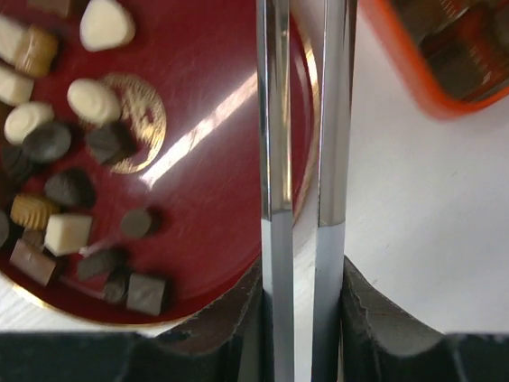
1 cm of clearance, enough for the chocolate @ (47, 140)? no
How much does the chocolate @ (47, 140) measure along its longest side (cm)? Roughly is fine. 4 cm
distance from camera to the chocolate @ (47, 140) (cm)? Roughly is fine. 28 cm
